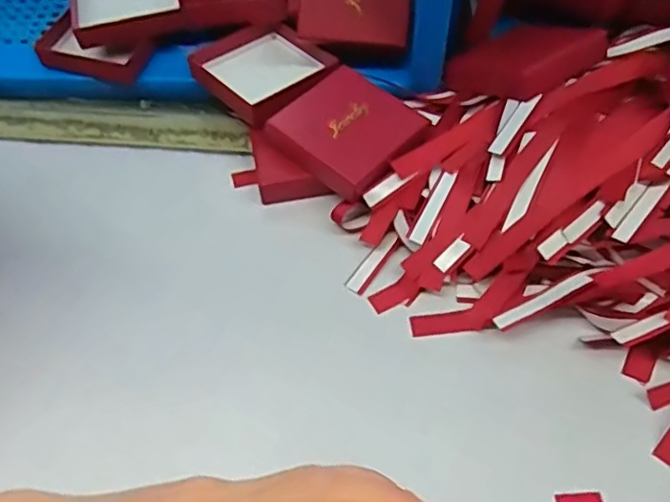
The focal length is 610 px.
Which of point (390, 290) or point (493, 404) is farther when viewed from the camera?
point (390, 290)

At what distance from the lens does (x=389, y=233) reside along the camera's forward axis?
0.451m

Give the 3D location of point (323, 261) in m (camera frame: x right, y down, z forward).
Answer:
(-0.009, 0.008, 0.450)

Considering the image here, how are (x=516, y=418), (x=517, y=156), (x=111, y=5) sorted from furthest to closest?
(x=111, y=5) > (x=517, y=156) > (x=516, y=418)

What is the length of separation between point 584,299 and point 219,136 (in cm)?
31.6

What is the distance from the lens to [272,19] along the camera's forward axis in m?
0.538

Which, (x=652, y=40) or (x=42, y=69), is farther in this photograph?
(x=42, y=69)

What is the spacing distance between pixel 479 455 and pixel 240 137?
0.313 m

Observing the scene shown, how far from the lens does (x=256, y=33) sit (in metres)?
0.540

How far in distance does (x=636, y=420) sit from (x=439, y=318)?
0.134 m

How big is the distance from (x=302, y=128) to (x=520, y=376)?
9.22 inches

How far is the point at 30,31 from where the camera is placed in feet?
1.922

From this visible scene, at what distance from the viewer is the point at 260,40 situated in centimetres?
54.1

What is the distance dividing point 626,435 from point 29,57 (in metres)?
0.572

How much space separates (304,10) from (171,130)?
151 millimetres

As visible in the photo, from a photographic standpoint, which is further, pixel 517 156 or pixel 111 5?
pixel 111 5

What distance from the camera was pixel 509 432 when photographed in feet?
1.241

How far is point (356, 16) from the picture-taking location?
490 millimetres

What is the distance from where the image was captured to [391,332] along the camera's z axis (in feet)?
1.375

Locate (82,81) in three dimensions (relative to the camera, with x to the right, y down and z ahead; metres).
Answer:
(-0.226, -0.152, 0.550)

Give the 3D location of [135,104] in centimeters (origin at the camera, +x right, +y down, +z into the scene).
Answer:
(-18.0, -13.2, 55.5)

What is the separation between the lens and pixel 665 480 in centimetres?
35.7

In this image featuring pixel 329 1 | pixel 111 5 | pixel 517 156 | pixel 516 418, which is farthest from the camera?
pixel 111 5
